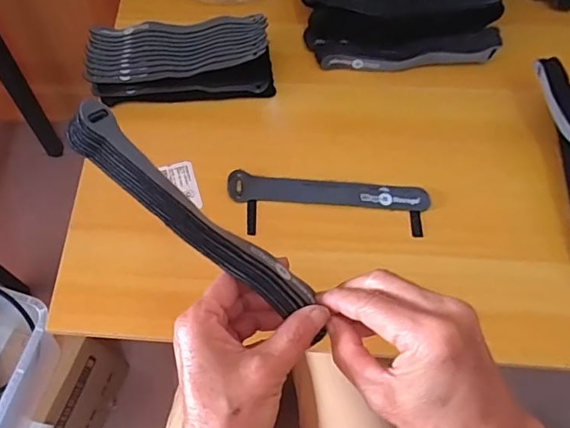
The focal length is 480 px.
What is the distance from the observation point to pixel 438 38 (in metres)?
0.56

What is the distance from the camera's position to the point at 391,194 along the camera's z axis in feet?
1.66

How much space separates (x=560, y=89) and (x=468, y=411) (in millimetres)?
383

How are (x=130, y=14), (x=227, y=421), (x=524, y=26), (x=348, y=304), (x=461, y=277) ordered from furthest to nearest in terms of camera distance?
1. (x=524, y=26)
2. (x=130, y=14)
3. (x=461, y=277)
4. (x=348, y=304)
5. (x=227, y=421)

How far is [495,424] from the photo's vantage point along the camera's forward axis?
9.93 inches

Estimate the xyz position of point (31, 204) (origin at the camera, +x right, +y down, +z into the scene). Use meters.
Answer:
(-0.619, -0.023, 1.084)

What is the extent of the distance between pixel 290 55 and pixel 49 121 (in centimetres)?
63.3

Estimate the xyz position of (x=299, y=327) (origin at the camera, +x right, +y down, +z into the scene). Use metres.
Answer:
(0.007, 0.065, 0.277)

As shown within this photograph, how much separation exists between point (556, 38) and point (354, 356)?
561 millimetres

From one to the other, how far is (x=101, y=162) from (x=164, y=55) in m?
0.29

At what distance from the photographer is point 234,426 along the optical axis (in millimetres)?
241

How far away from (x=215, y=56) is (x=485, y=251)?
335 mm

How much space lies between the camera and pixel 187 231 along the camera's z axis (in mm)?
276

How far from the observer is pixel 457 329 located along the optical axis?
246 millimetres

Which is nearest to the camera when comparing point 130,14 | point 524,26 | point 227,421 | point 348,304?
point 227,421

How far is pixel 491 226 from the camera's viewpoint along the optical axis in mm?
507

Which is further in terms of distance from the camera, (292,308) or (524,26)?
(524,26)

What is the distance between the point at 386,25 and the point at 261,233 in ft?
0.93

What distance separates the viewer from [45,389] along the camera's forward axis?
57.2 centimetres

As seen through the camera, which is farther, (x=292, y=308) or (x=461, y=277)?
(x=461, y=277)

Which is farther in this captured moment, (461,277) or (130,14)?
(130,14)

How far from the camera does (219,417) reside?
0.24 meters

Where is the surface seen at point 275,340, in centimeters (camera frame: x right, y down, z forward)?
(-0.7, 7.1, 27.2)
